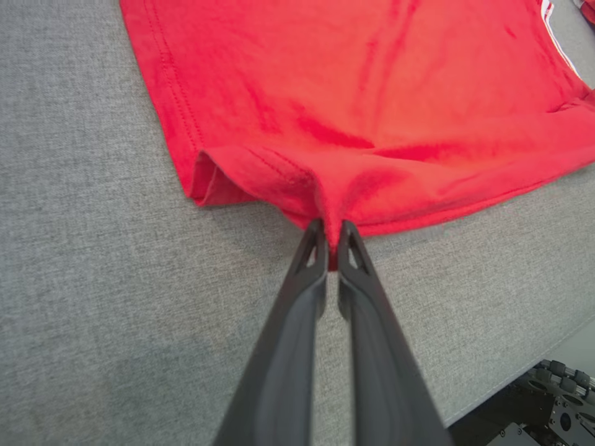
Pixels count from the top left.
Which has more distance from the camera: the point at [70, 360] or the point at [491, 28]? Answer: point at [491, 28]
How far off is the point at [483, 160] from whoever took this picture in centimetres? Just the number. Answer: 20.3
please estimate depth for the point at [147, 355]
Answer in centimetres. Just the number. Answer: 13.4
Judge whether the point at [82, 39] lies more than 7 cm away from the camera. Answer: yes
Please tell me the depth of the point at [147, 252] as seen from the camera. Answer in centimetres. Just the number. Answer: 14.1
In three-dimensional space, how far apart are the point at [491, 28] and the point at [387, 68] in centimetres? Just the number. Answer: 15.2
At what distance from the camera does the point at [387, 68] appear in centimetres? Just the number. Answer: 20.2
